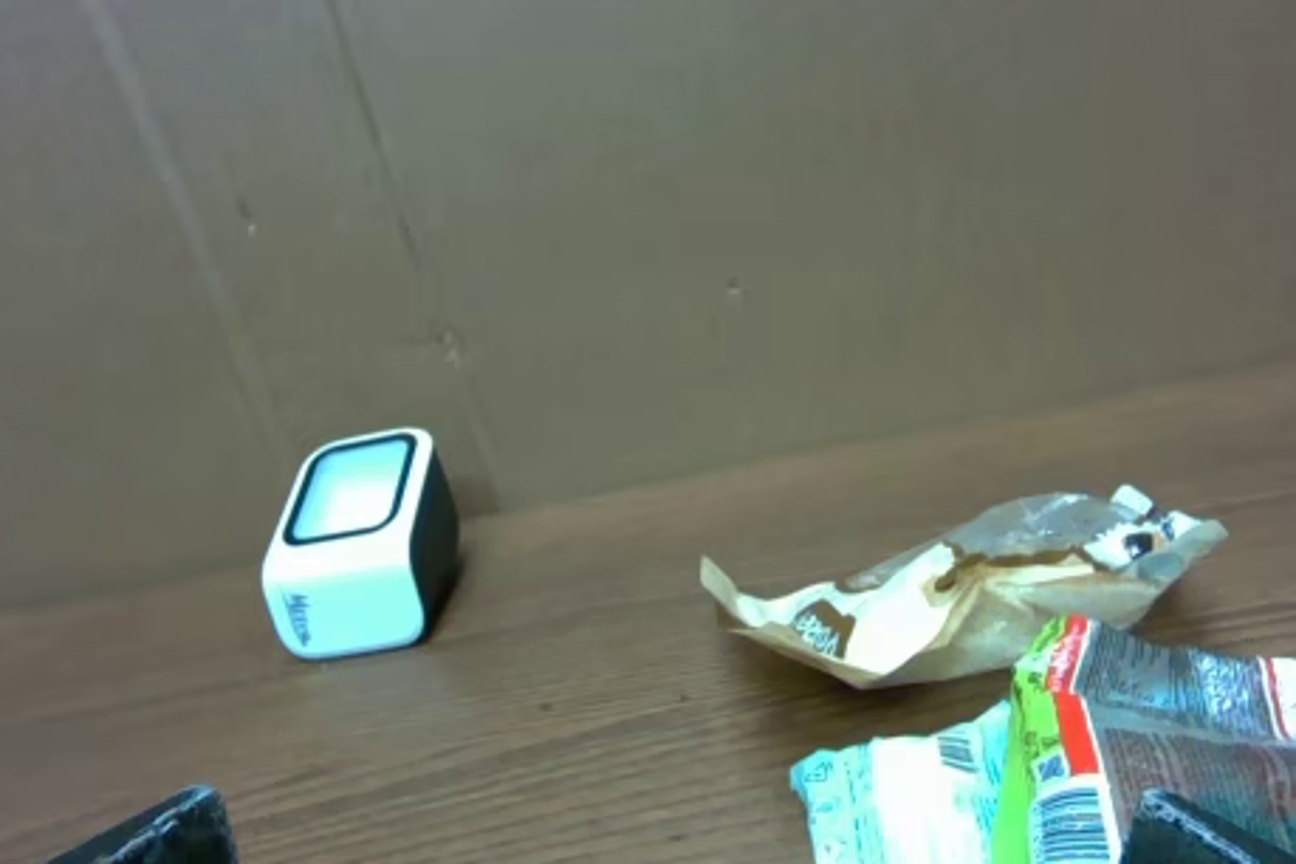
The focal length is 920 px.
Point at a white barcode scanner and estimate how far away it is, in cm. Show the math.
Position in the image: (357, 568)
Opposite edges: (264, 560), (456, 528)
Apparent span = sqrt((456 - 264)^2 + (560 - 528)^2) = 195 px
Real span ≈ 11.2 cm
Distance from the camera = focal length * real span / apparent span = 920 * 11.2 / 195 = 52.8 cm
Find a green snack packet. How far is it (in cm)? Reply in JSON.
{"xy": [1266, 721], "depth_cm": 30.6}
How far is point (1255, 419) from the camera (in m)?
0.527
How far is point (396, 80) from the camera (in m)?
0.540
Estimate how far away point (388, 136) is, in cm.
55.7
